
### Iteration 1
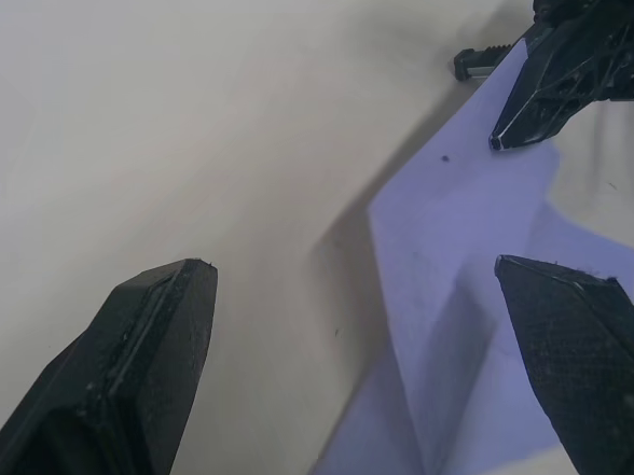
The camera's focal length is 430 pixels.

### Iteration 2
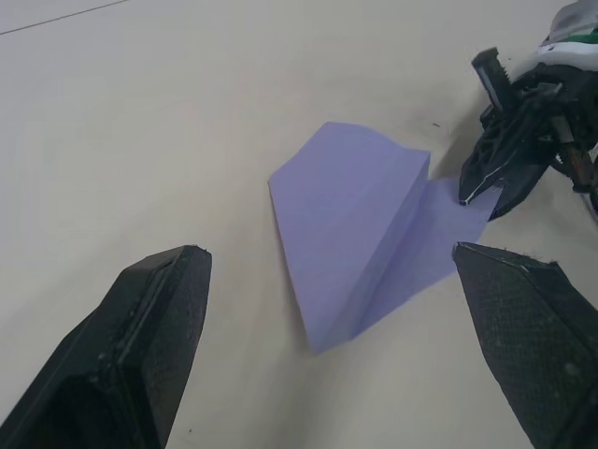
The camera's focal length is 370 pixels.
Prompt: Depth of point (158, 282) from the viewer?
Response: About 0.070 m

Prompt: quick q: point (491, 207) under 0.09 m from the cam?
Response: Nope

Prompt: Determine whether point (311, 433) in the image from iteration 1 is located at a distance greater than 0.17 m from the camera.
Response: Nope

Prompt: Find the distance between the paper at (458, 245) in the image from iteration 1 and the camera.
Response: About 0.133 m

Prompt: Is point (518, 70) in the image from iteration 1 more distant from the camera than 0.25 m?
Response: Nope

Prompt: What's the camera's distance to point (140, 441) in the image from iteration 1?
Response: About 0.060 m

